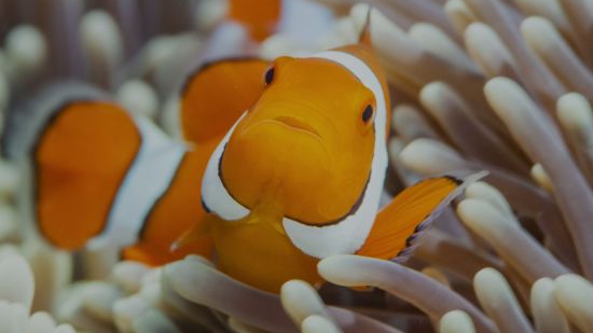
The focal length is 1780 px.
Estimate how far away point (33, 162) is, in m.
0.288
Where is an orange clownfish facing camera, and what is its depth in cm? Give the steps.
Position in the image: (235, 170)
Opposite edges: (28, 179), (455, 179)
Size in the image = 455 - 28 = 427 px
Real size ≈ 5.8 cm
Depth = focal length * real size / size in the image = 1780 * 5.8 / 427 = 24.2 cm
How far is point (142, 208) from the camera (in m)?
0.281
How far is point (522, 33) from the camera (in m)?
0.272
